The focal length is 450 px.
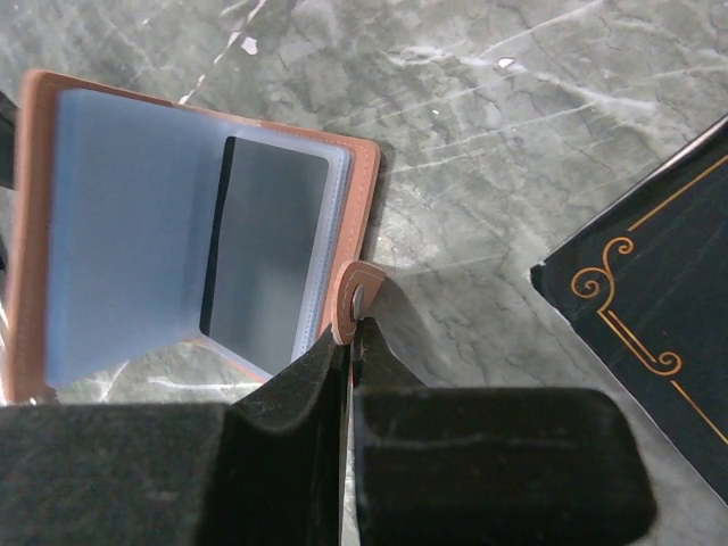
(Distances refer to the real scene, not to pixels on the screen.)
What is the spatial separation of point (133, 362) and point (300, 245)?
0.146 metres

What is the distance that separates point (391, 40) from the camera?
148 millimetres

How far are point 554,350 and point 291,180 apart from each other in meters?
0.104

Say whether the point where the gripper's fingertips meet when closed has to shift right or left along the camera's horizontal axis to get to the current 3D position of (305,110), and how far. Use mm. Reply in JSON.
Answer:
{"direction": "left", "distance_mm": 22}

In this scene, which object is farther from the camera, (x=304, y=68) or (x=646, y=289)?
(x=304, y=68)

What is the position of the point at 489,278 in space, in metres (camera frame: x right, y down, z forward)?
(0.036, 0.003, 0.138)

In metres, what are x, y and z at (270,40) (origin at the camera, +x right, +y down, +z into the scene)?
(-0.040, -0.090, 0.174)

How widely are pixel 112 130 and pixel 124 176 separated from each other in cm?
1.6

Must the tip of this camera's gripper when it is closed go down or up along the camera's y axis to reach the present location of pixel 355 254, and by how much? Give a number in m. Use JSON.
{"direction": "up", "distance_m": 0.022}

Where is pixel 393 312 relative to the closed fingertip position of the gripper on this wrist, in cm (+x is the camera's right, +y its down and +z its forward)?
(1.0, -0.2, 0.7)

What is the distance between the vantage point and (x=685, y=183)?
0.309ft

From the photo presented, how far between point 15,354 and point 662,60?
205 millimetres

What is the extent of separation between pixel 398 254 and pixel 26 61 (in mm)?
281

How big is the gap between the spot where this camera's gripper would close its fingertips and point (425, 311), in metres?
0.021

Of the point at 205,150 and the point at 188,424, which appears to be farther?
the point at 205,150

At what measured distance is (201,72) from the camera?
195mm

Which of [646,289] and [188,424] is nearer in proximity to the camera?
[188,424]

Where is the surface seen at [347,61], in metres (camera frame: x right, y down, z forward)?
(-0.009, -0.073, 0.157)

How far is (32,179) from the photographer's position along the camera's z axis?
133 millimetres

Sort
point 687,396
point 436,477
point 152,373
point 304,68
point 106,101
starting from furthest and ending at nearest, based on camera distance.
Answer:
point 152,373 → point 304,68 → point 106,101 → point 687,396 → point 436,477

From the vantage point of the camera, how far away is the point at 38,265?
0.457ft

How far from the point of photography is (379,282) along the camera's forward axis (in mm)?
153

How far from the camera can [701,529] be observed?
11.6 cm

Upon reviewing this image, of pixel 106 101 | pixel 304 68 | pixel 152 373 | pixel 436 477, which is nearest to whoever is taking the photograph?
pixel 436 477

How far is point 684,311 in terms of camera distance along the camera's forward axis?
99 mm

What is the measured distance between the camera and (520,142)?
0.130 metres

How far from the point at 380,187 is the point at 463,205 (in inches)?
1.21
